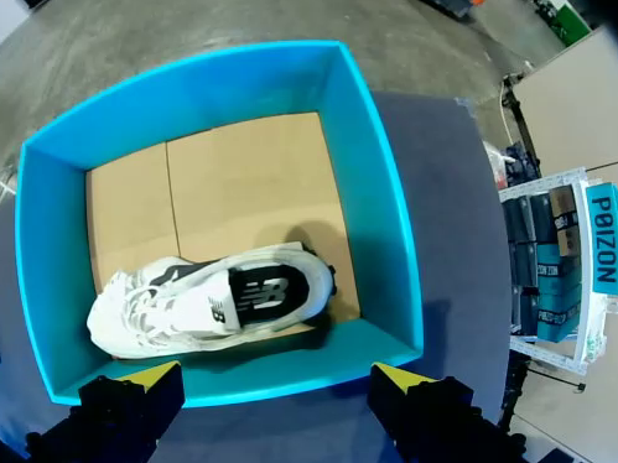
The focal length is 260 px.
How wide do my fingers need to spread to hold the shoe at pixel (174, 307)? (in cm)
~8.0 centimeters
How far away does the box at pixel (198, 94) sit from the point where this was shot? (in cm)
~22.5 centimeters
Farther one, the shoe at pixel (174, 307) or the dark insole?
the dark insole
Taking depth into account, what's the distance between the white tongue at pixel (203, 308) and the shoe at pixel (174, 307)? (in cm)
~3.2 centimeters
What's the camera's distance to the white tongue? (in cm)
~22.2 centimeters
